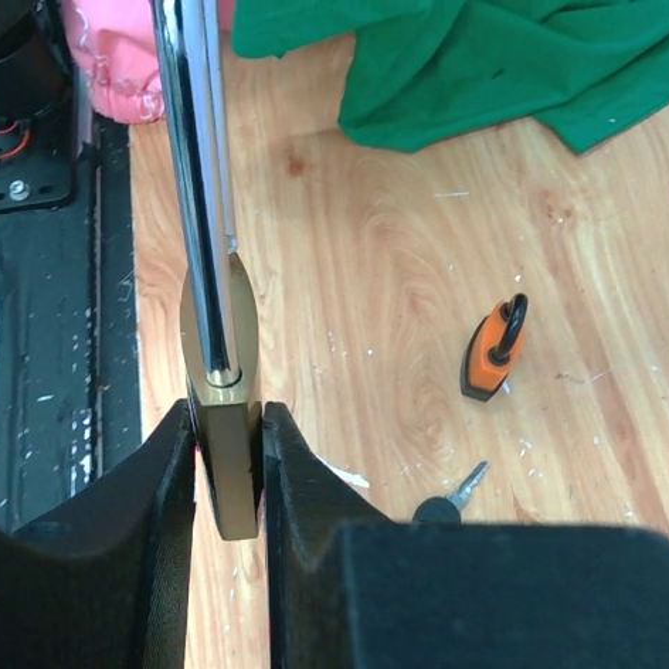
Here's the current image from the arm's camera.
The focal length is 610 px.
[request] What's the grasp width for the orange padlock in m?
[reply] 0.026 m
